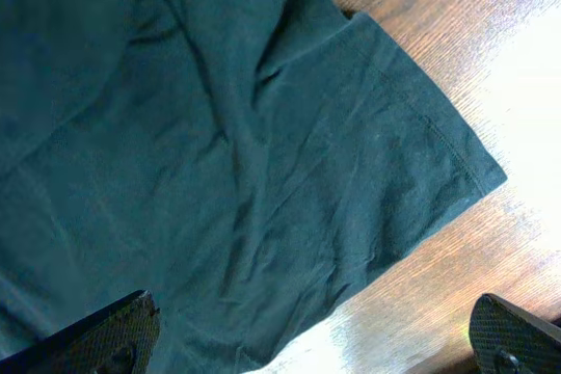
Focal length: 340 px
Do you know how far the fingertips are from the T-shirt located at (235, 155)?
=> 0.221 m
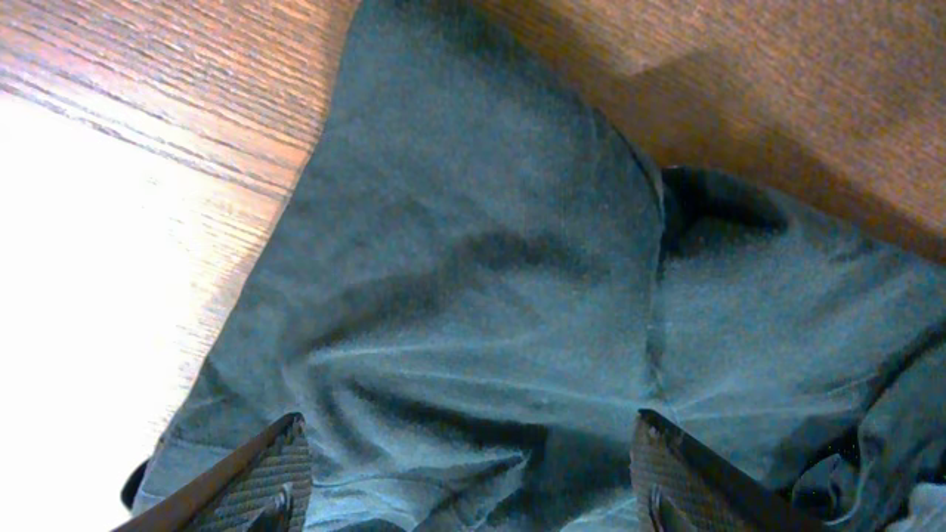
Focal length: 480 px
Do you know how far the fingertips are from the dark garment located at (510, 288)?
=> 0.063 m
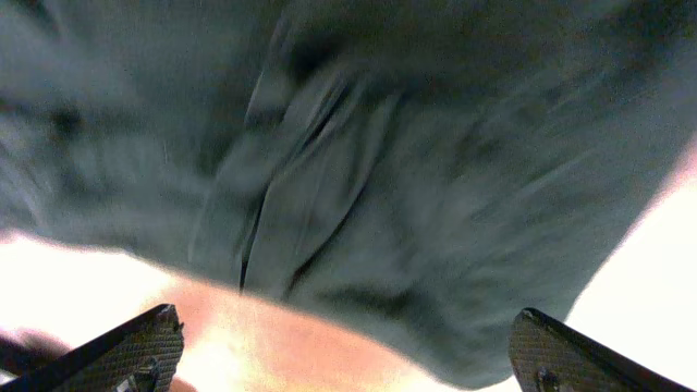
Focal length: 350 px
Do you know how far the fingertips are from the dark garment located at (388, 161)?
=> 0.115 m
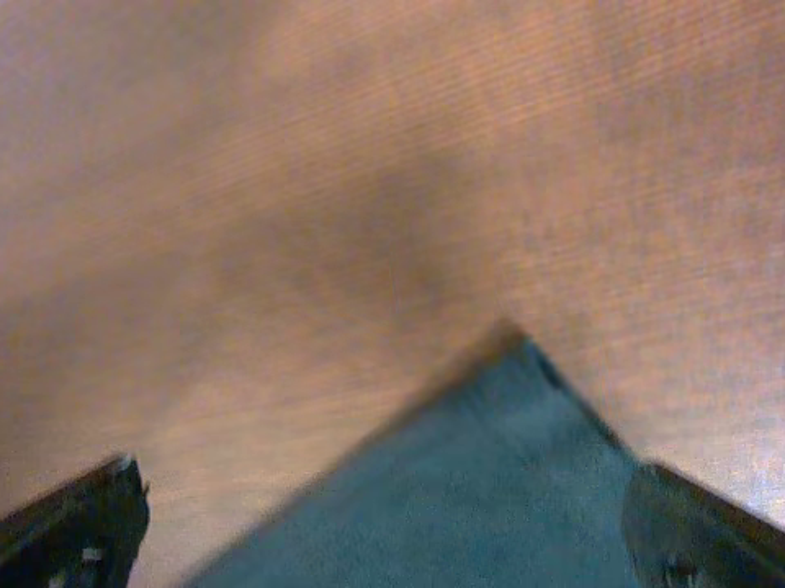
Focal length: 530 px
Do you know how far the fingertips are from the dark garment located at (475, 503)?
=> 0.086 m
